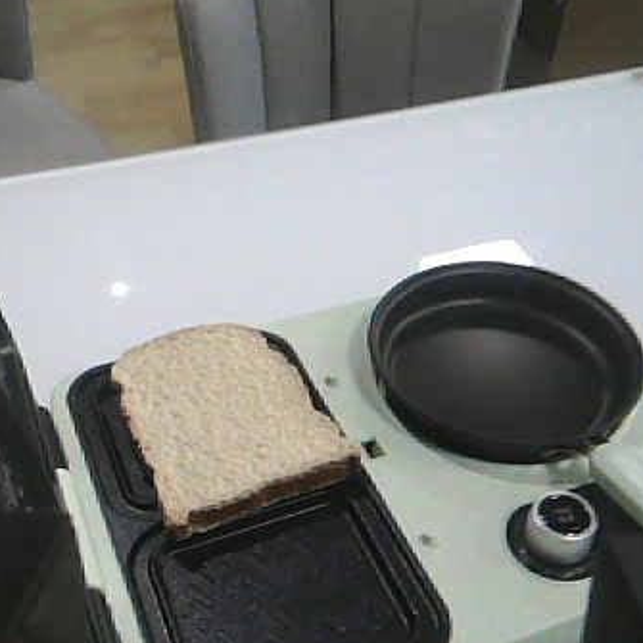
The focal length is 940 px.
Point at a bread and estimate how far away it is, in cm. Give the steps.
Position in the image: (235, 438)
Opposite edges: (140, 449), (305, 387)
Apparent size = √((305 − 140)² + (449 − 387)²) = 176 px
True size ≈ 9.8 cm
Distance = focal length × true size / apparent size = 940 × 9.8 / 176 = 52.3 cm
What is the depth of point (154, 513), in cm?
48.6
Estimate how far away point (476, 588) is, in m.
0.457
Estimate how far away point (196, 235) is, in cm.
76.3
